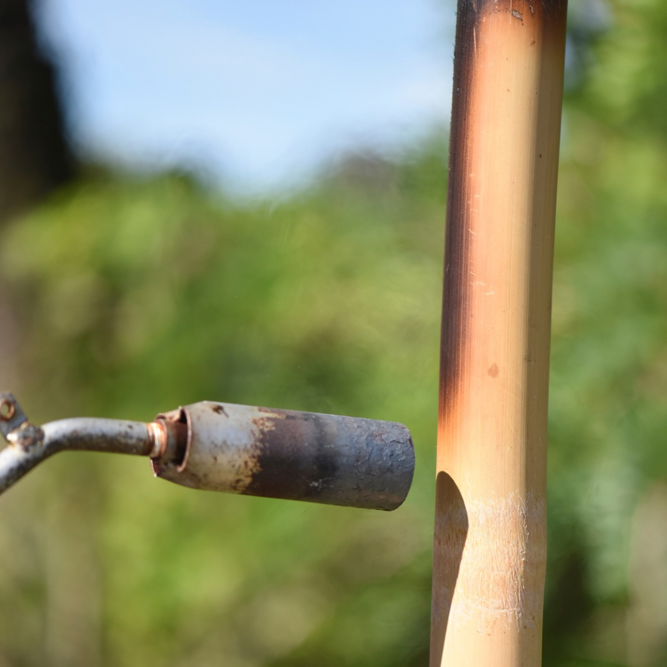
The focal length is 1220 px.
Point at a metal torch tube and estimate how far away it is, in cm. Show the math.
Pixel: (286, 455)
Endpoints: (169, 443), (413, 468)
Size in pixels = √((413 − 169)² + (468 − 443)²) = 245 px
Actual size ≈ 11.8 cm
Depth = focal length × actual size ÷ size in pixels = 1220 × 11.8 ÷ 245 = 58.8 cm
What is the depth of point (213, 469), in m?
0.57
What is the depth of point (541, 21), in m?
0.63
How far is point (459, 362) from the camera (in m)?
0.64
